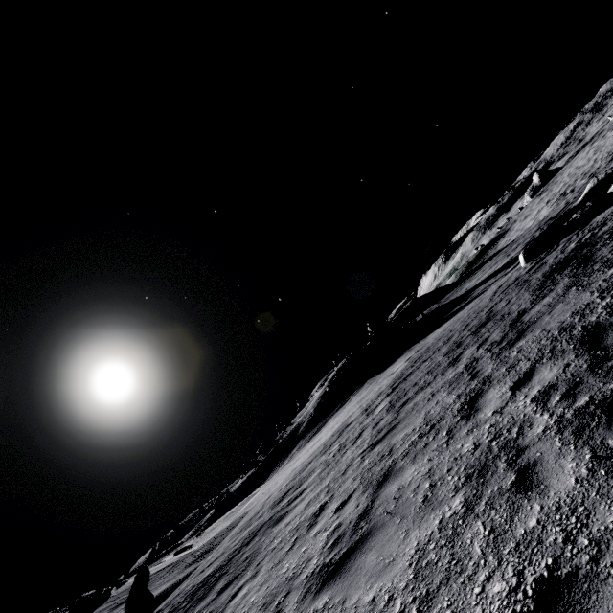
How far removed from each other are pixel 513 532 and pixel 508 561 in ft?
0.93

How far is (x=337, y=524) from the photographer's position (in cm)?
559

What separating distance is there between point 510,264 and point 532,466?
21745mm

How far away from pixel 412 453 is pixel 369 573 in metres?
2.49

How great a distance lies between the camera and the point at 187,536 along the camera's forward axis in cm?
2816

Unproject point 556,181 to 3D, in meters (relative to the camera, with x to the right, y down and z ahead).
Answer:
(62.99, -31.55, 77.38)

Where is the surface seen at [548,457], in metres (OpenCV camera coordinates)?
(2.48, 1.54, 3.14)

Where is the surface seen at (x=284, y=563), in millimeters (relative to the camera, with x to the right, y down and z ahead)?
(-418, 4988, 5945)

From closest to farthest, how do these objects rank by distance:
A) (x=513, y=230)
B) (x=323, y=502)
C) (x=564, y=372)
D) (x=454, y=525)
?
1. (x=454, y=525)
2. (x=564, y=372)
3. (x=323, y=502)
4. (x=513, y=230)

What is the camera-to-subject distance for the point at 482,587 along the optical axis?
2.46 metres

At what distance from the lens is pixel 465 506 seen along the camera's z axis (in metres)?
3.43

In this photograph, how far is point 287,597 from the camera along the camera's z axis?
4699 millimetres

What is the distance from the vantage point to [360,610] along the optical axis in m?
3.27

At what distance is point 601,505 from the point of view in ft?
7.61

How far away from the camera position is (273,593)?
17.1ft

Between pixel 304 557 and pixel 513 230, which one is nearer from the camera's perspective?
pixel 304 557

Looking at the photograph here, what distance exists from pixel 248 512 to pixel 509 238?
70.9 m

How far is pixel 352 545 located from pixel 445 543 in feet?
6.23

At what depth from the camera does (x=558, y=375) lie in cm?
430

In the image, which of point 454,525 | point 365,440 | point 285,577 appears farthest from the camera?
point 365,440

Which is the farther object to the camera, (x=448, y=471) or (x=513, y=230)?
(x=513, y=230)

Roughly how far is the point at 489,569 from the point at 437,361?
9.33 m

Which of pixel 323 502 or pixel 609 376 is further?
pixel 323 502
